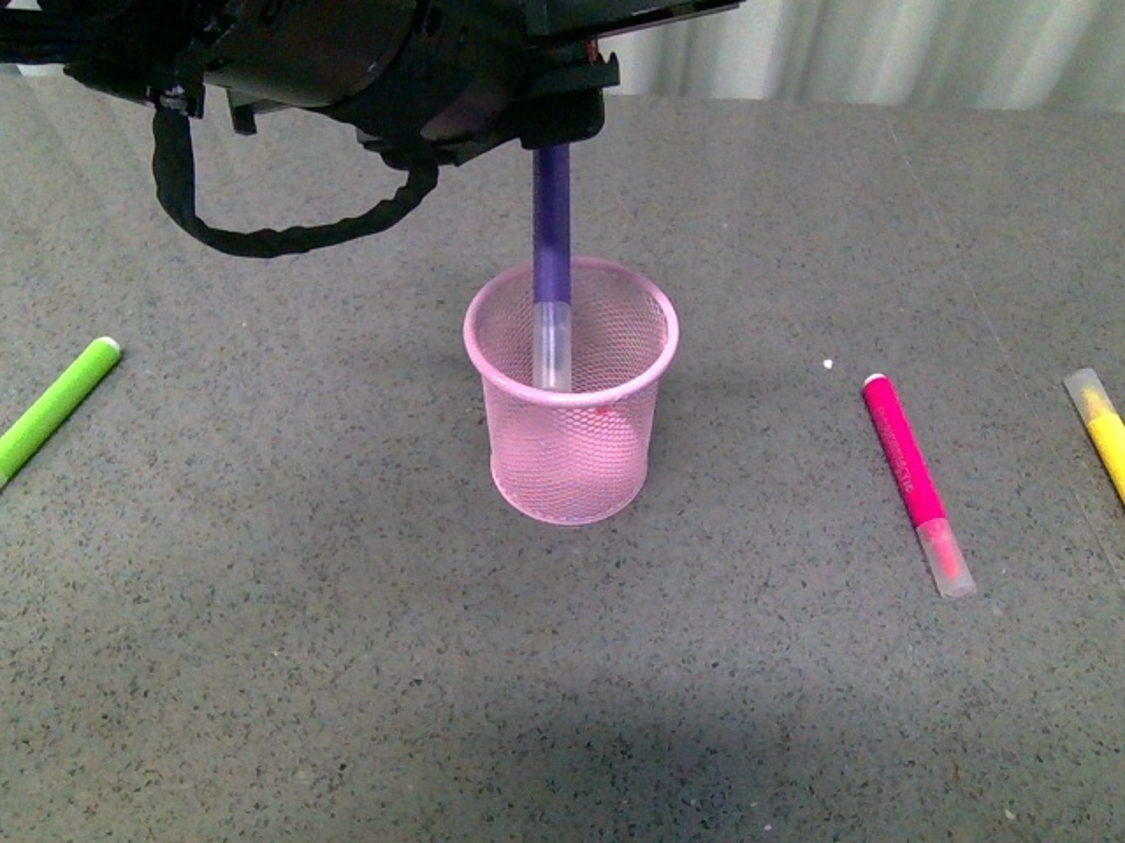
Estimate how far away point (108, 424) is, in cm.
38.3
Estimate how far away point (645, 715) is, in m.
0.285
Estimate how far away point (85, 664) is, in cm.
29.7
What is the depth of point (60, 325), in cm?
43.2
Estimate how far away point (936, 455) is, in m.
0.370
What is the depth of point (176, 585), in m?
0.319
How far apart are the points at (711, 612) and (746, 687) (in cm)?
3.6
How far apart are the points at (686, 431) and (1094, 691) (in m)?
0.211
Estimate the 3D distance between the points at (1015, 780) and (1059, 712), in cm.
3.9
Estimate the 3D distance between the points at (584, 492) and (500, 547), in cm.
4.9
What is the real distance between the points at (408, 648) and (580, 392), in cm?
13.8
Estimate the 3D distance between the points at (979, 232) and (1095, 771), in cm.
37.4
